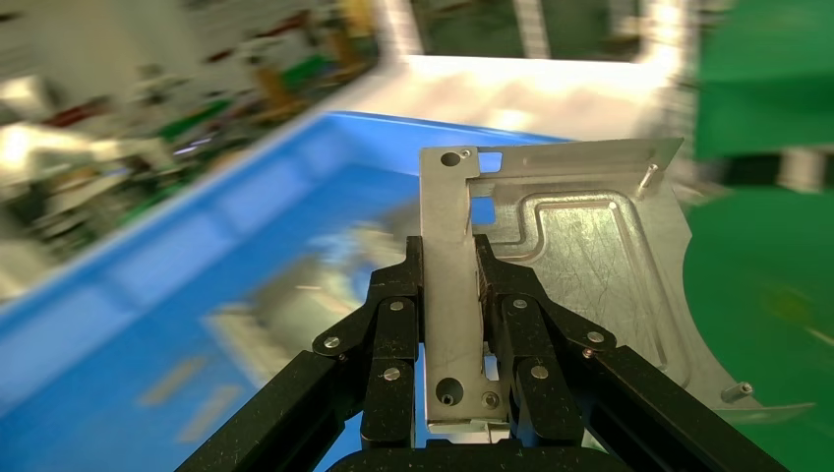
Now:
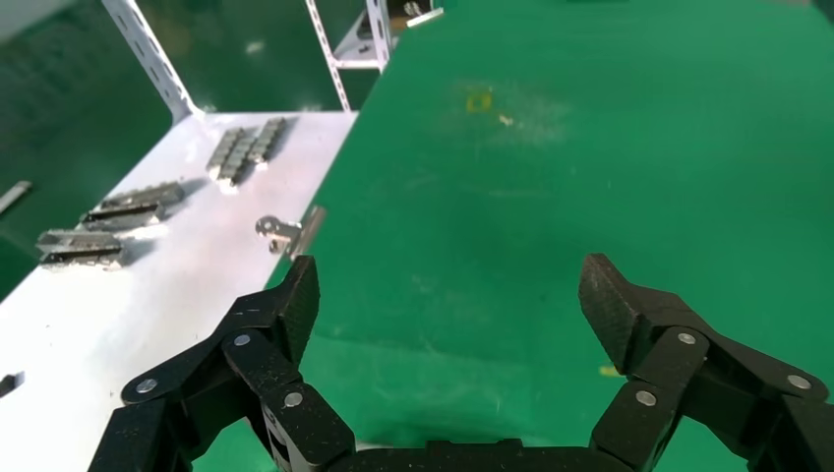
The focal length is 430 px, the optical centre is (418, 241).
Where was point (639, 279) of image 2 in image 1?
out of view
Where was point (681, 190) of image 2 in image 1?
out of view
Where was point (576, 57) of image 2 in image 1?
out of view
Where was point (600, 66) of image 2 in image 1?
out of view
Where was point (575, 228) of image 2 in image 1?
out of view
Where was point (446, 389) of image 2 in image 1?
out of view
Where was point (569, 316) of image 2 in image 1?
out of view
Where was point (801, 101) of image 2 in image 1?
out of view
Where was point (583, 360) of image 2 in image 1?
out of view
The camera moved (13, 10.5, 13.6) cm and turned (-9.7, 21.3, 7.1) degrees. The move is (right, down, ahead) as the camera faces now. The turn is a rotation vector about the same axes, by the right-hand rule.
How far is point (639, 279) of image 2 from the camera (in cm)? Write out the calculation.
Match in image 1: out of view, so can't triangulate
Estimated depth ≈ 36.6 cm
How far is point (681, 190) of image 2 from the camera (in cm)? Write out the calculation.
Match in image 1: out of view, so can't triangulate
Estimated depth ≈ 42.7 cm
